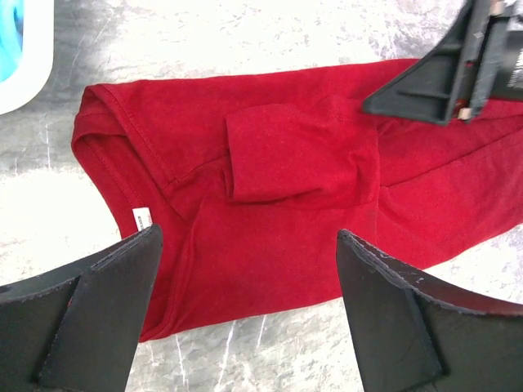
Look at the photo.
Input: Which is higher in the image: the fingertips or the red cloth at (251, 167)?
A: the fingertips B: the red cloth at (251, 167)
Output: B: the red cloth at (251, 167)
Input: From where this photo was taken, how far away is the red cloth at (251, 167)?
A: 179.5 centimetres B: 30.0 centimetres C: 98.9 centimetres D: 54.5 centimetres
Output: B: 30.0 centimetres
